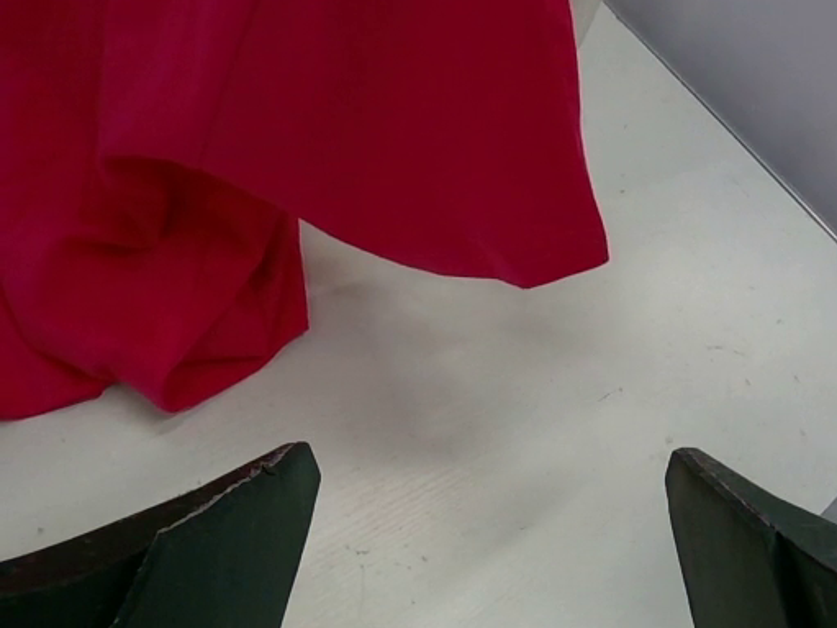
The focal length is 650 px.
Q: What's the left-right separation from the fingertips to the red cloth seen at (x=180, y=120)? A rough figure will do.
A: 132 mm left
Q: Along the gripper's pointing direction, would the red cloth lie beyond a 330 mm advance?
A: No
